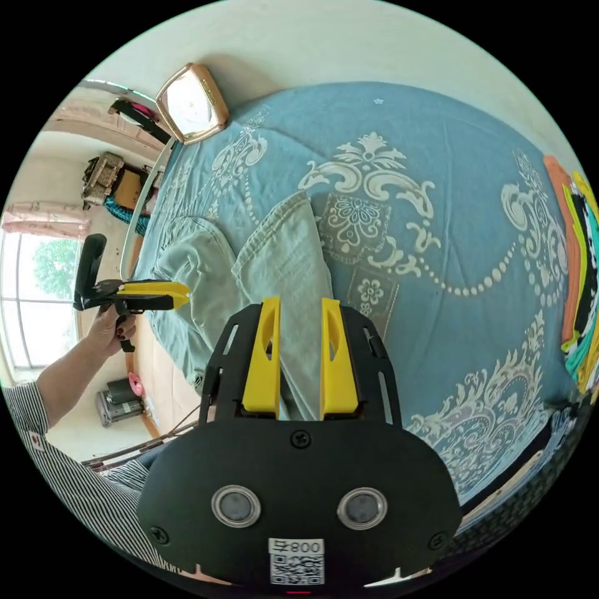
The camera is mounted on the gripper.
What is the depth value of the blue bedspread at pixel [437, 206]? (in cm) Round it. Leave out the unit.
19
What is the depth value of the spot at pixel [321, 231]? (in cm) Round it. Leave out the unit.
27
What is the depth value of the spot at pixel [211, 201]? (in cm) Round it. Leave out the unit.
40
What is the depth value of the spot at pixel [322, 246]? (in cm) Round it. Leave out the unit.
27
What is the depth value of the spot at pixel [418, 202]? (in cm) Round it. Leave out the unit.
20
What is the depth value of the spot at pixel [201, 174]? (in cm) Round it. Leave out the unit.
44
